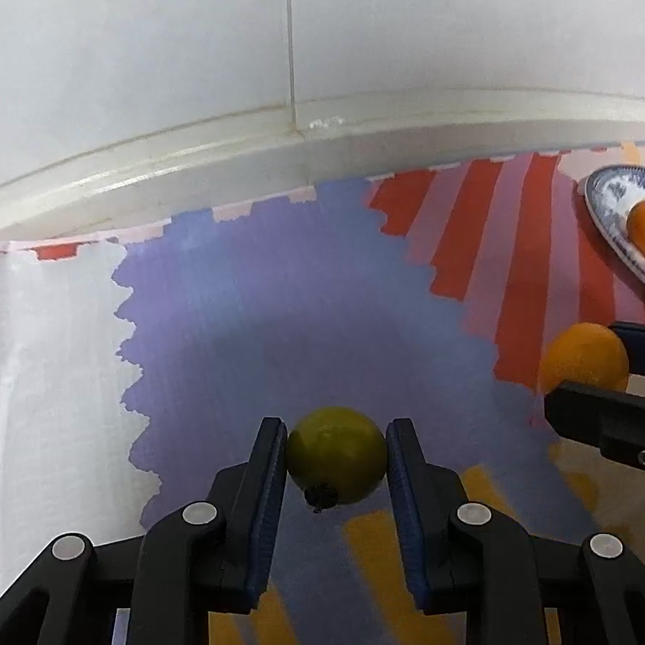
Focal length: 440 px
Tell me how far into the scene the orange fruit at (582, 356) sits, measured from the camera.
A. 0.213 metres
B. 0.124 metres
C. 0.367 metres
B
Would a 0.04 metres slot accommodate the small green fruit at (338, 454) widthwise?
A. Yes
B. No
A
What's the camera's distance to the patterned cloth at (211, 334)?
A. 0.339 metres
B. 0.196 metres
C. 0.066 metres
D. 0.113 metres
B
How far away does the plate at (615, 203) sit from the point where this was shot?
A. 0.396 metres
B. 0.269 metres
B
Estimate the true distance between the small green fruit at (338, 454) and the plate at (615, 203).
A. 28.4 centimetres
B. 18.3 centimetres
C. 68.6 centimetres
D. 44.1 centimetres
A
